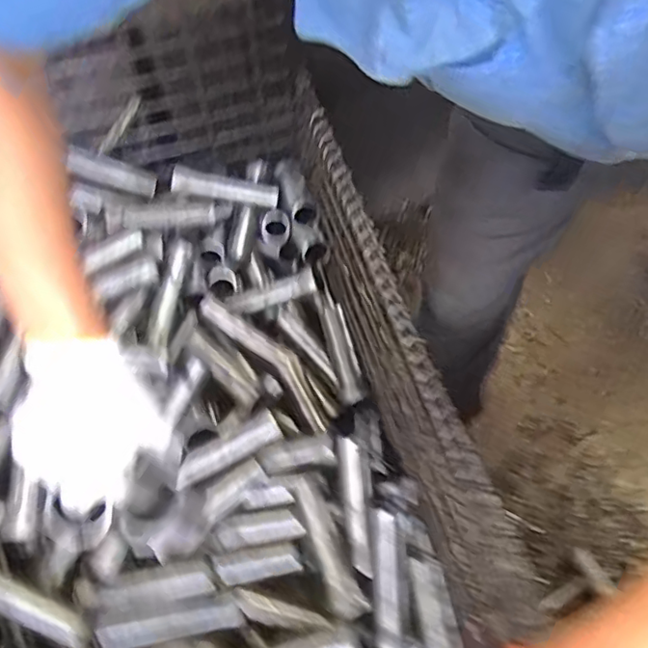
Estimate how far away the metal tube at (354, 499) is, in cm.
91.9
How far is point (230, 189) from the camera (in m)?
1.121
